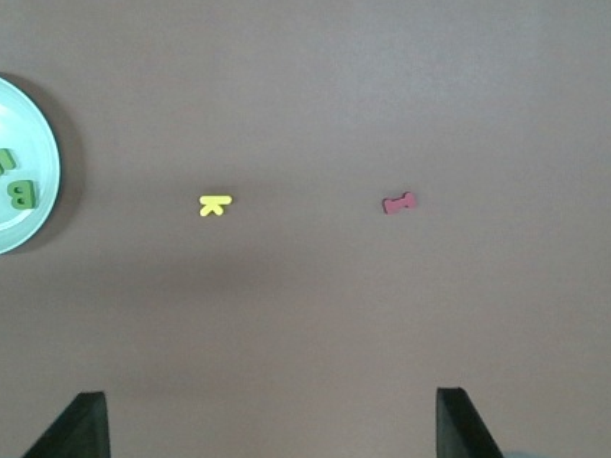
1. How far does point [470, 424] lie from the point of view of this shot?
Approximately 12.9 cm
2. Distance of point [77, 65] from the lens?
Approximately 57.2 cm
3. how far apart point [539, 307] and point [399, 104]
Approximately 27.6 cm
